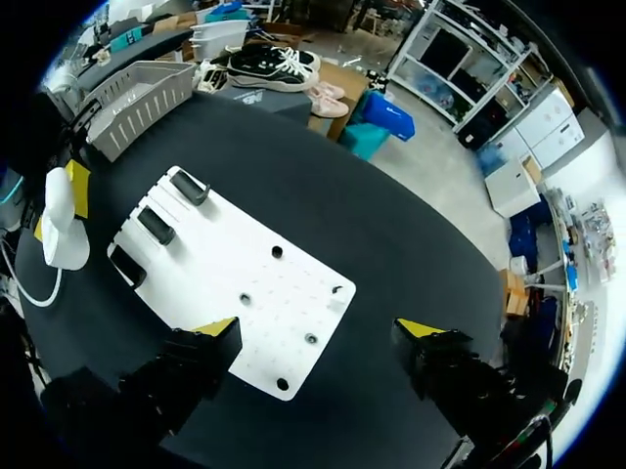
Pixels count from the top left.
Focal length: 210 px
1. Check: the surface at (332, 111) nearer than 50 inches to camera?
Yes.
2. Camera distance of the surface at (417, 184)?
56.9 inches.
3. What is the distance between the camera and the surface at (312, 98)?
24.2 inches.
4. How far away from the viewer does the surface at (206, 314) sit?
7.3 inches.
5. Am I right that the surface at (267, 192) is closer to the camera than the surface at (272, 82), or not?
Yes.
